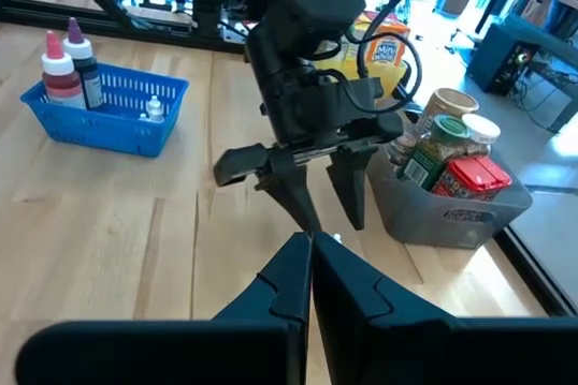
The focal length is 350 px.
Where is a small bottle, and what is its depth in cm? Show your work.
Pixel: (60, 75)
Edges: (42, 76), (73, 68)
Size in the image = √((73 − 42)² + (76 − 68)²) = 32 px
True size ≈ 3.2 cm
Distance from the camera = focal length × true size ÷ size in the image = 350 × 3.2 ÷ 32 = 35.0 cm
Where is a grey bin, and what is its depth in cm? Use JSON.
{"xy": [428, 219], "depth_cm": 36.4}
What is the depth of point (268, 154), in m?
0.290
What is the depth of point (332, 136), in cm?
31.7
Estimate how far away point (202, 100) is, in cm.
53.9
